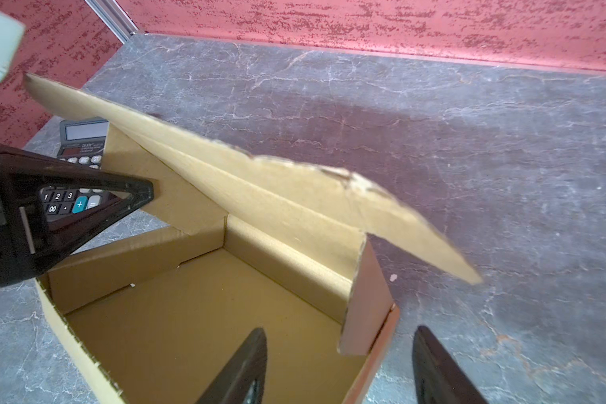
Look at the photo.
Q: How much distance separates the camera from the box @ (261,256), in cm?
A: 25.9 cm
Q: Does the end effector have to travel left to line up with the narrow cardboard side strip @ (97,381)? Yes or no?
A: Yes
Q: Please tell me the depth of the narrow cardboard side strip @ (97,381) as seen from the camera. Use cm.
A: 13.4 cm
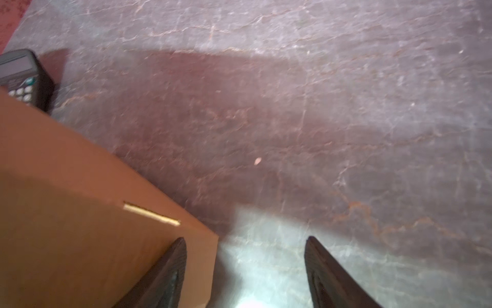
Q: How much distance separates the camera from the black calculator @ (38,84), in cm?
A: 29.0 cm
Q: Does the end effector have to travel left to line up with the black calculator @ (38,84)? Yes or no?
A: Yes
